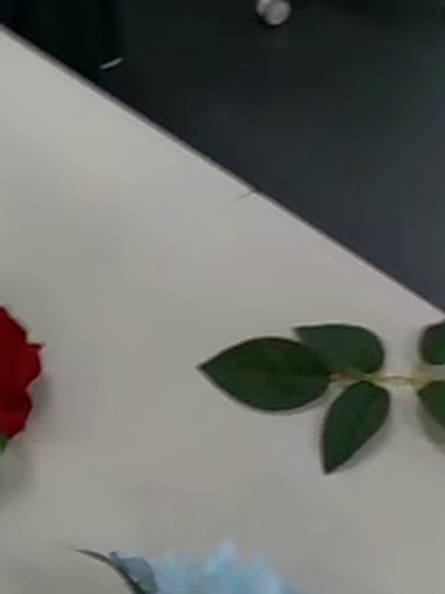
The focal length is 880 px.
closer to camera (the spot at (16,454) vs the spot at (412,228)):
the spot at (16,454)
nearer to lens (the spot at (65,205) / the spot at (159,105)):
the spot at (65,205)
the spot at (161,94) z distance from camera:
72.0 inches
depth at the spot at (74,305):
21.6 inches
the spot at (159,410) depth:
19.6 inches
